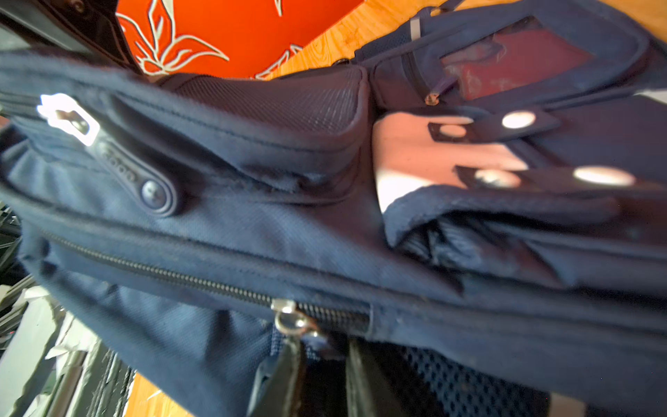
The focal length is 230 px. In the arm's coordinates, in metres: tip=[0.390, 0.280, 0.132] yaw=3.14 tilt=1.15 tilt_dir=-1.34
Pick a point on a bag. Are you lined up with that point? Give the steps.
Bag: pixel (253, 234)
Where the gripper would land if it went straight down: (323, 334)
Offset right in the image ≈ -0.002 m
Offset up in the image ≈ 0.022 m
Image right, in the arm's axes = (cos(yaw), sin(yaw)) = (cos(3.14), sin(3.14)) = (-1.000, 0.002)
Image up, in the arm's axes = (-sin(yaw), cos(yaw)) = (-0.002, -1.000)
Move = offset right × image right + offset up × image up = -0.002 × (-1.000, 0.002) + 0.022 × (-0.002, -1.000) = (0.002, -0.022) m
New position = tip + move = (0.390, 0.280) + (0.002, -0.022) = (0.392, 0.258) m
Distance to move = √(0.002² + (-0.022)²) = 0.022 m
Lined up (within 0.02 m)? 0.022 ≥ 0.02, so no
